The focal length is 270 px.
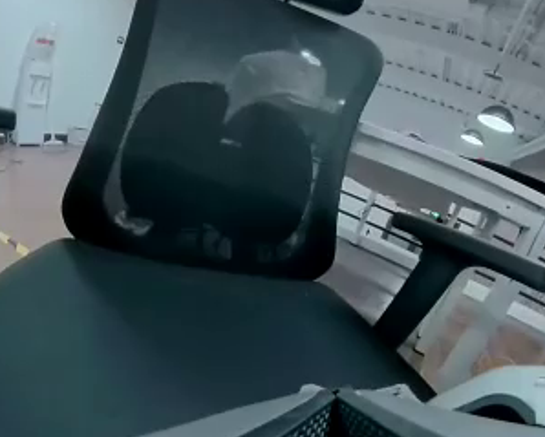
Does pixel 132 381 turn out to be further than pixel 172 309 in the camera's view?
No

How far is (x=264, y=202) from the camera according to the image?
19.53 inches

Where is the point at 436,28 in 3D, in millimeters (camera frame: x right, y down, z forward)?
(2194, -2868, 3214)

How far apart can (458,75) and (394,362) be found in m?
5.498

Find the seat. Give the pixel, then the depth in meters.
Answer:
[90, 346], 0.215 meters

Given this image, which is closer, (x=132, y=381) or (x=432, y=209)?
(x=132, y=381)

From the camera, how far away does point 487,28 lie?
251.9 centimetres

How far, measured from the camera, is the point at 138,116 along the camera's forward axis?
434mm

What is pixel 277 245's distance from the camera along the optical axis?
20.19 inches

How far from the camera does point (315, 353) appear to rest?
28.4 centimetres

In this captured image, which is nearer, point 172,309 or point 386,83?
point 172,309

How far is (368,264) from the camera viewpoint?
6.719 feet

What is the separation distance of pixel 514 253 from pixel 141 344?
371mm

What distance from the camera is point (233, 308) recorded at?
1.177 ft

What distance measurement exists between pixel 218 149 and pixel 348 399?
44.5 cm

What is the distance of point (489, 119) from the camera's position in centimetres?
290.3

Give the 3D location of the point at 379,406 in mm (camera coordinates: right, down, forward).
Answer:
(36, 67, 78)

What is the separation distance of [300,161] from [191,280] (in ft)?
0.918
